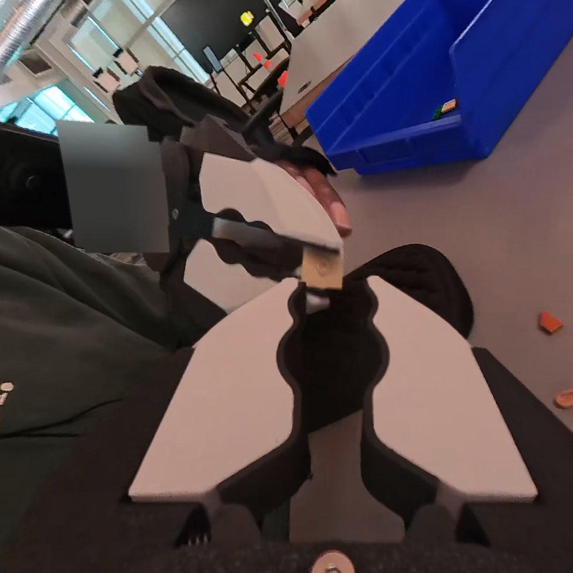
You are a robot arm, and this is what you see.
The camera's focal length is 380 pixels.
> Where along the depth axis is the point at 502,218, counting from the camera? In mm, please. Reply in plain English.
The point at 502,218 sits 277 millimeters from the camera.
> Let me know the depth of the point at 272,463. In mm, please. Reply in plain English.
The point at 272,463 appears at a camera distance of 67 millimeters.
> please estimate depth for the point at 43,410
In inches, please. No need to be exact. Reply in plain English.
The range from the camera to the point at 43,410 is 9 inches.
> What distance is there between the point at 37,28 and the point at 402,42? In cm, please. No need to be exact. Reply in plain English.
As the crow flies, the point at 37,28 to the point at 402,42 is 622 centimeters.
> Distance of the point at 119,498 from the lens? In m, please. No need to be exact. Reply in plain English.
Seen from the camera, the point at 119,498 lies at a depth of 0.06 meters.
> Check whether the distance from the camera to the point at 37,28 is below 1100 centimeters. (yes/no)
yes
